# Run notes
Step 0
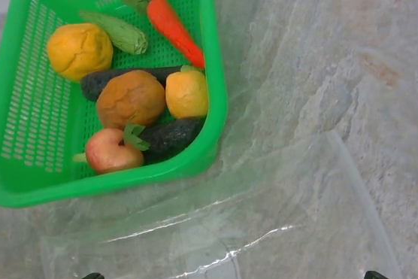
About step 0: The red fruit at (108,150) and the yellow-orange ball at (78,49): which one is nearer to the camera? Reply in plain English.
The red fruit is nearer the lens.

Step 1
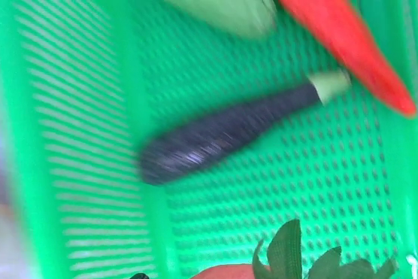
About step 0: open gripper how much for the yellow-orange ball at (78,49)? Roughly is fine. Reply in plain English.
It measures about 82 millimetres.

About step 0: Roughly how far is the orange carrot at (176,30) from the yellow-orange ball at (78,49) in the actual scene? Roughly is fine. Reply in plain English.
Best guess: 123 millimetres.

